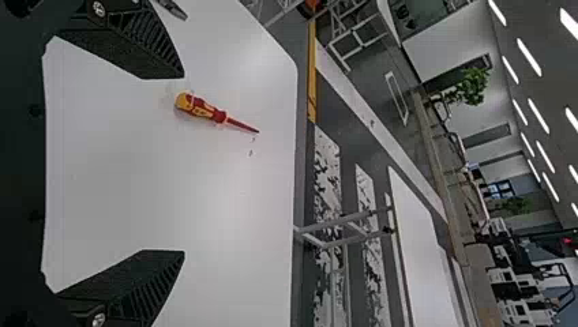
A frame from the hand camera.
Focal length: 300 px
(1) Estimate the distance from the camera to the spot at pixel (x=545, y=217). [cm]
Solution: 870 centimeters
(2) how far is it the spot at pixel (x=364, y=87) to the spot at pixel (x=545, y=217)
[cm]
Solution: 823 centimeters
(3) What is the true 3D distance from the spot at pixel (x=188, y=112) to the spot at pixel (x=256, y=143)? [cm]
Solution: 17 centimeters
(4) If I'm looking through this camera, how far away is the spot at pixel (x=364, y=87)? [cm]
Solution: 435 centimeters
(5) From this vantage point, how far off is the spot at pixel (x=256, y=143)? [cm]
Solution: 63 centimeters
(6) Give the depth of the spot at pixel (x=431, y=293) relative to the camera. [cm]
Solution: 122 centimeters
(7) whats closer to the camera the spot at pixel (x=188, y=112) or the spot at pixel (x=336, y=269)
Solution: the spot at pixel (x=188, y=112)
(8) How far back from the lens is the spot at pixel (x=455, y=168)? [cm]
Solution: 763 centimeters
